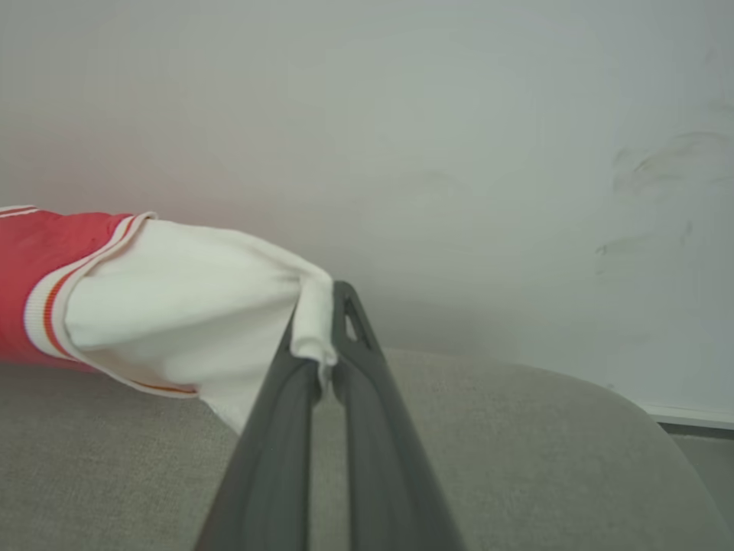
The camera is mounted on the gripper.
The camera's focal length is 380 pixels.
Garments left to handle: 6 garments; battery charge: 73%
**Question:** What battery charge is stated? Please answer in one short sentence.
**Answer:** The stated battery charge is 73%.

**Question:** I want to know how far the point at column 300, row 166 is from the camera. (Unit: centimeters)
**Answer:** About 34.0cm

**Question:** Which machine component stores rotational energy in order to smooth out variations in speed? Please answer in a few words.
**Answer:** A flywheel

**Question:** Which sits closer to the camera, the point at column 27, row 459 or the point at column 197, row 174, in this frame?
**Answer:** The point at column 27, row 459

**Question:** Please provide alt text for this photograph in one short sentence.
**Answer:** A dark two-fingered gripper pinches fabric above a grey surface with a rounded corner.

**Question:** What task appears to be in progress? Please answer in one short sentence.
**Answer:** The gripper appears to be pulling or handling a piece of clothing.

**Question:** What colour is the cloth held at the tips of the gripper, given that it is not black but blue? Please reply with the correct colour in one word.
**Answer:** White

